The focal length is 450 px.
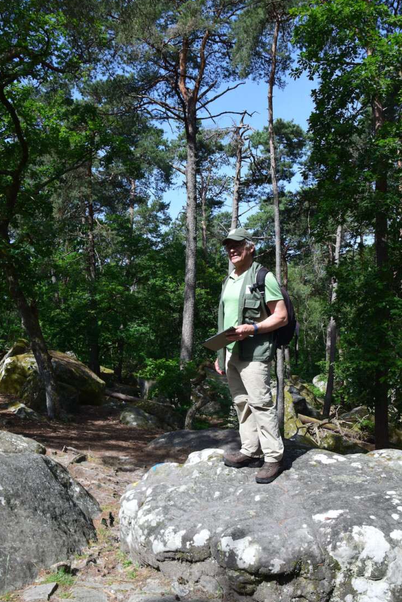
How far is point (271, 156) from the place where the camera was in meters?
15.2

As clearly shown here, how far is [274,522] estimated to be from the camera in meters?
2.99

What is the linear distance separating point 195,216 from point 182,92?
4379 mm

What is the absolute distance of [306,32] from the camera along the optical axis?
1043 cm

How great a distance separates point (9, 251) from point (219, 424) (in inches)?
309

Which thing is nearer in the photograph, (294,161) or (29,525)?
(29,525)

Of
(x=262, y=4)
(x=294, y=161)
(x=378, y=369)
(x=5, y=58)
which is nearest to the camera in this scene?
(x=5, y=58)

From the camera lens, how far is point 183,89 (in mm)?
15176

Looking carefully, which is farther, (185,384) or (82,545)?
(185,384)

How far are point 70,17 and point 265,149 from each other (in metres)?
15.0

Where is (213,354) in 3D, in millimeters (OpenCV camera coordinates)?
(454, 2011, 16788)

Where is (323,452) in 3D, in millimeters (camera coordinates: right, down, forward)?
(1141, 1409, 4167)

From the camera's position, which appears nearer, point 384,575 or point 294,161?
point 384,575

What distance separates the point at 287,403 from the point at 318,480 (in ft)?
41.2

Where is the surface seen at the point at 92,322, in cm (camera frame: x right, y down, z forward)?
(-374, 73, 1536)

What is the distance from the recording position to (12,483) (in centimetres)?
347

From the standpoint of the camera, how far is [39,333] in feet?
33.3

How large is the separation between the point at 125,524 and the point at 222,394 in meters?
8.28

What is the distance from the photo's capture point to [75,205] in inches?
944

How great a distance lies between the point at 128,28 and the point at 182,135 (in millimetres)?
14963

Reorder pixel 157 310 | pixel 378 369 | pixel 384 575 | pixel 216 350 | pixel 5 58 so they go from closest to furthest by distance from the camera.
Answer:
1. pixel 384 575
2. pixel 216 350
3. pixel 5 58
4. pixel 378 369
5. pixel 157 310

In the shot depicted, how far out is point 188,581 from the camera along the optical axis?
2.92 metres

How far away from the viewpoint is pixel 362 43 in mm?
9950
